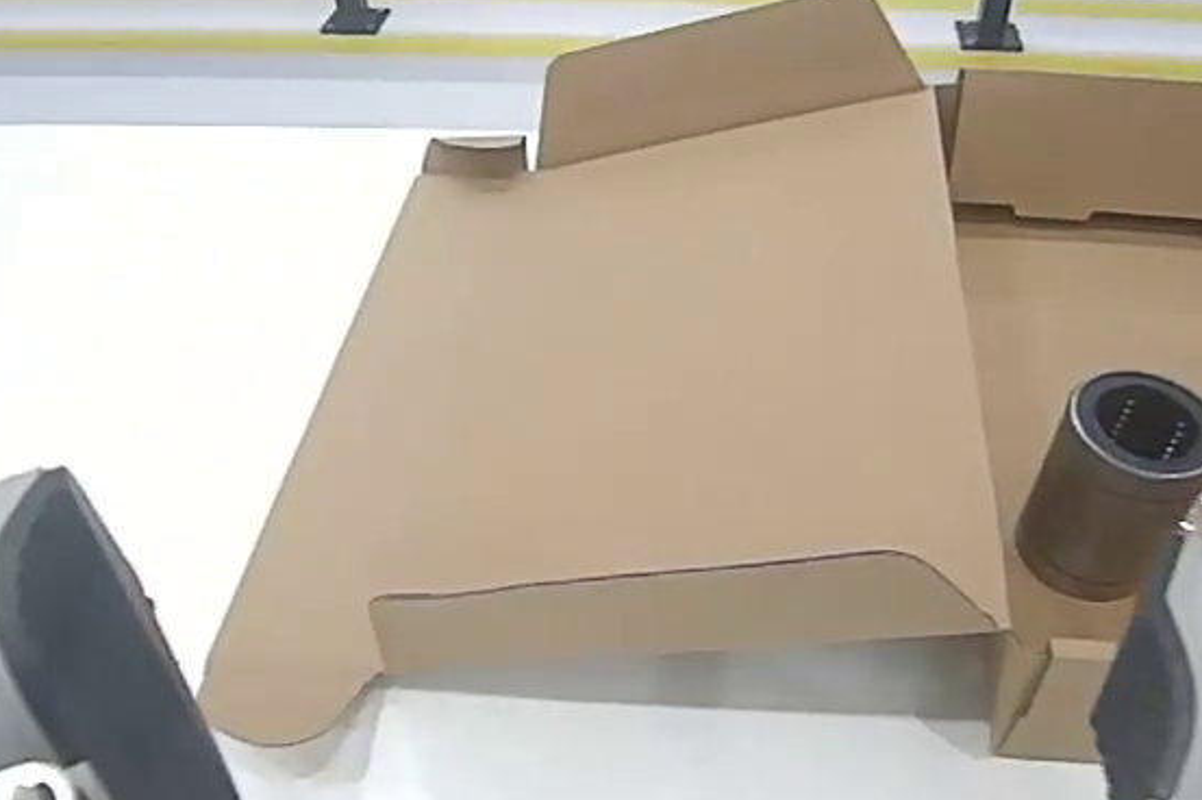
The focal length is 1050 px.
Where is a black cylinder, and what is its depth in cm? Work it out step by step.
Pixel: (1135, 442)
Edges: (1044, 580), (1175, 383)
Apparent span = sqrt((1175 - 1044)^2 + (580 - 383)^2) = 237 px
True span ≈ 8.2 cm
Depth = focal length * true span / apparent span = 1050 * 8.2 / 237 = 36.3 cm
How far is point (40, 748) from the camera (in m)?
0.089
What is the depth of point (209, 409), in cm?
45.7
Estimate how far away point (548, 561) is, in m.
0.364
